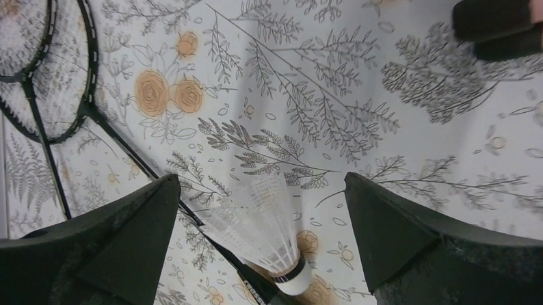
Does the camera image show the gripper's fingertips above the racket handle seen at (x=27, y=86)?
No
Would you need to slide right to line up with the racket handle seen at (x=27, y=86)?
No
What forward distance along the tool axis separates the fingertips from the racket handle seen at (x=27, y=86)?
6.6 inches
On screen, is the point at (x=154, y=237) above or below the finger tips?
Below
